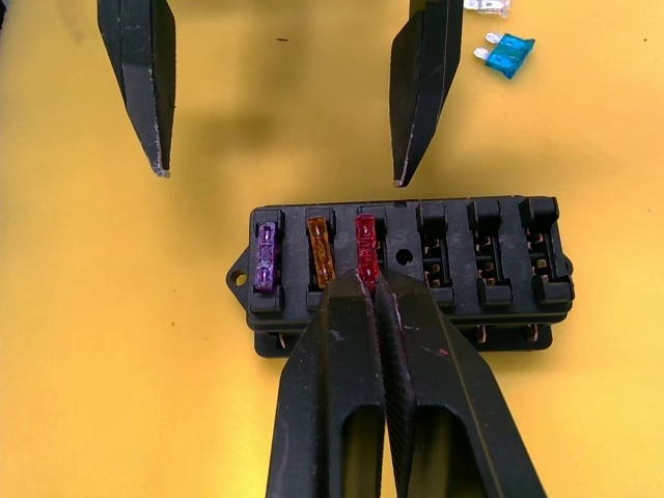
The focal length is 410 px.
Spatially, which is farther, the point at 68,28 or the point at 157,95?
the point at 68,28

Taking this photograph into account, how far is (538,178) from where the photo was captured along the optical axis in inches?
5.85

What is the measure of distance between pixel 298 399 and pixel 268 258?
0.056 meters

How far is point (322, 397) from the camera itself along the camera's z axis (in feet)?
0.200

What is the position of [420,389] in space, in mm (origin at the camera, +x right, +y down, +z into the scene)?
(14, 22, 60)

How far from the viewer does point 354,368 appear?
63mm

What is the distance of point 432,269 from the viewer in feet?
0.390

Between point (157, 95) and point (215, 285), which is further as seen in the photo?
point (215, 285)

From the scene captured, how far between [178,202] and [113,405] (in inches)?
2.85

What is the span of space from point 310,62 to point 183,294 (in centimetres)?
10.6

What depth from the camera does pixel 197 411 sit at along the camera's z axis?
5.09 inches

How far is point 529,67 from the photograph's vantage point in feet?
0.534

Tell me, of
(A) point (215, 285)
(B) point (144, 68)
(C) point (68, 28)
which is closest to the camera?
(B) point (144, 68)

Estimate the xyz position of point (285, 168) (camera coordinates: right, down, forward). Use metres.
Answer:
(-0.017, -0.029, 0.153)

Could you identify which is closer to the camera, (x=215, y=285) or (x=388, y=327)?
(x=388, y=327)

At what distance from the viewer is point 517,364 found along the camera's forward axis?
131 mm

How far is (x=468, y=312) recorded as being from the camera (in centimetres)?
11.1

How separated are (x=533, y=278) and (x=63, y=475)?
15.5 centimetres

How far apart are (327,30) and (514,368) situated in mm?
151

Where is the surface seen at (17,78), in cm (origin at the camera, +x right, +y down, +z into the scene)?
(-13.2, -7.1, 16.9)

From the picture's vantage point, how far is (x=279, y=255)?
0.119 metres

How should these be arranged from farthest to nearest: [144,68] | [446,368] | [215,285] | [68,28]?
[68,28] > [215,285] > [144,68] > [446,368]

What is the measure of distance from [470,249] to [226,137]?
101mm
